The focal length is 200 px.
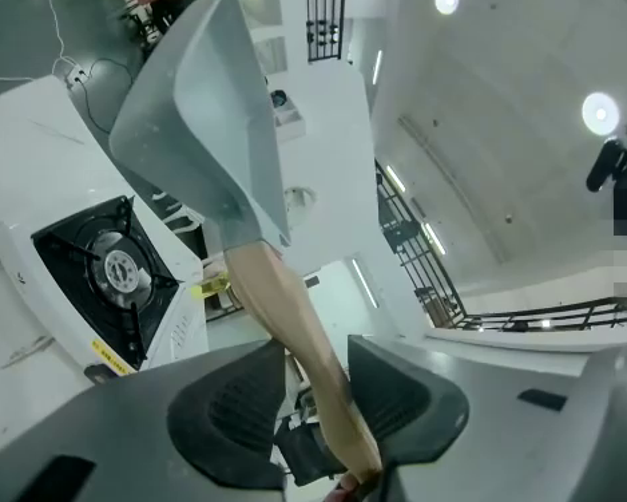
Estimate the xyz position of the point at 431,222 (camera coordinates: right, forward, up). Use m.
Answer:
(4.284, 6.718, 0.997)

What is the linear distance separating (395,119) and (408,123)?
0.540 m

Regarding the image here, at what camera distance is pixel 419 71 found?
4217 mm

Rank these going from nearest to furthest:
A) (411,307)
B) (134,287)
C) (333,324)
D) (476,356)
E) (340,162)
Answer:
1. (134,287)
2. (476,356)
3. (340,162)
4. (411,307)
5. (333,324)

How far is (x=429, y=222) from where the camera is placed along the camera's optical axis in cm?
678.3

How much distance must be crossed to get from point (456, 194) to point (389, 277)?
12.805 ft

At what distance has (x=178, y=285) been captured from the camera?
1.277ft

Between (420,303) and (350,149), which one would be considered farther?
(420,303)

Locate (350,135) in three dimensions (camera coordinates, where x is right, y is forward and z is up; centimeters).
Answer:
(55.9, 271.8, 170.9)

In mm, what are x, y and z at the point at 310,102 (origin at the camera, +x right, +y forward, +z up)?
(-44, 2902, 2483)

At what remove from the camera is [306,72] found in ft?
10.404

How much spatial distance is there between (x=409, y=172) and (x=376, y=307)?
5170 mm

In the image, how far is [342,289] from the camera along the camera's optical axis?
477.4cm

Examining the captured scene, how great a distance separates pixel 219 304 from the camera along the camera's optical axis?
6.706 ft

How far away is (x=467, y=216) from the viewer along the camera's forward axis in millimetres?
5217

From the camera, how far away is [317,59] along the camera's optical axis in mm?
3387

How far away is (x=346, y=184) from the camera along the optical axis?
249.5 cm

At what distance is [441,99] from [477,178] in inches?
95.86

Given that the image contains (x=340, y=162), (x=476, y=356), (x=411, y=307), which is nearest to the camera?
(x=476, y=356)

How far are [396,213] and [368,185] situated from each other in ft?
7.171

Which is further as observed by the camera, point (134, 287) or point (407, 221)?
point (407, 221)

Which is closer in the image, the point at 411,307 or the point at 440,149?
the point at 411,307

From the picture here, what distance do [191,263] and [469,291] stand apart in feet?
19.812
